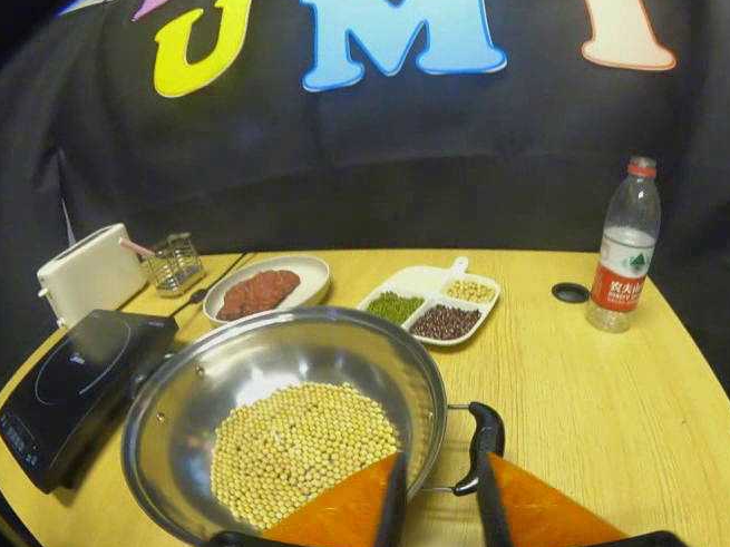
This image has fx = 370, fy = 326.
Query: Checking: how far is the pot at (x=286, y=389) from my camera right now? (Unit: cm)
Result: 34.1 cm
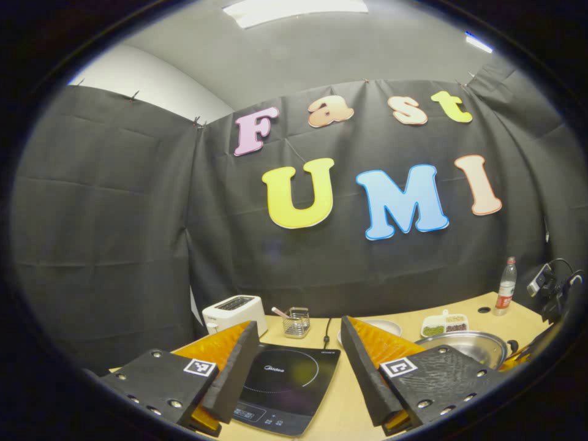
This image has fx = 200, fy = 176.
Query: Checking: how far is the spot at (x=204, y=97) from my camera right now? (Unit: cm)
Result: 169.3 cm
